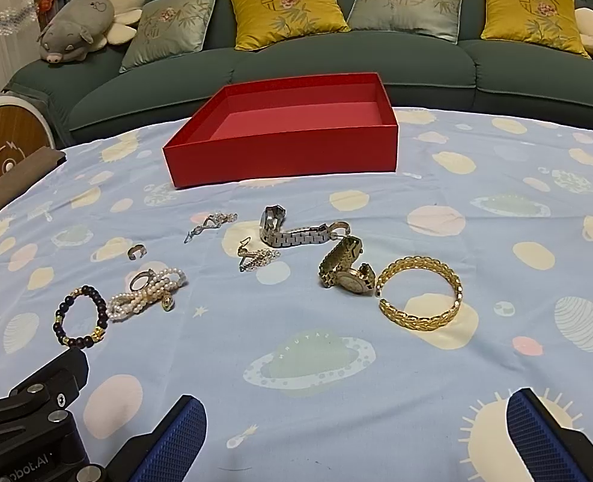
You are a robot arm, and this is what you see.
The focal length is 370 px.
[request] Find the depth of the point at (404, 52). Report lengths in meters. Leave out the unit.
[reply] 0.949
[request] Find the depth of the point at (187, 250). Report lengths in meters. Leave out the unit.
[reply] 0.305
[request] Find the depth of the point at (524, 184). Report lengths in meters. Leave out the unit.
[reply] 0.319
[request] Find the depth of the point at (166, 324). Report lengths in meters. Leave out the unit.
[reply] 0.242
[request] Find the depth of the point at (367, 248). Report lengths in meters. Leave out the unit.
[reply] 0.271
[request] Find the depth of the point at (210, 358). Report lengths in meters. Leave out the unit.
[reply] 0.214
